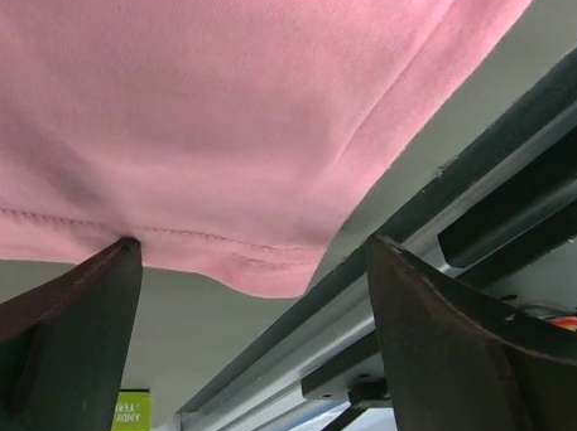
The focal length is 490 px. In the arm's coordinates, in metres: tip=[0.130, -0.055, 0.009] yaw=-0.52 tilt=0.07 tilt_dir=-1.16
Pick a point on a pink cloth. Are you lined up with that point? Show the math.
Pink cloth: at (187, 67)
Spot straight below the gripper: (251, 238)
Offset right in the picture ≈ -0.011 m
Offset up in the picture ≈ 0.069 m
Picture right, in the arm's axes = (cos(yaw), sin(yaw)) = (cos(-0.52), sin(-0.52)) = (0.868, -0.497)
Picture up, in the arm's axes = (-sin(yaw), cos(yaw)) = (0.497, 0.868)
Move = offset right * picture right + offset up * picture up = -0.011 * (0.868, -0.497) + 0.069 * (0.497, 0.868) = (0.025, 0.065) m
New position = tip + move = (0.130, -0.055) + (0.025, 0.065) = (0.155, 0.010) m
Distance to move = sqrt(0.025^2 + 0.065^2) = 0.070 m
Lined up (within 0.02 m)? 0.070 >= 0.02, so no
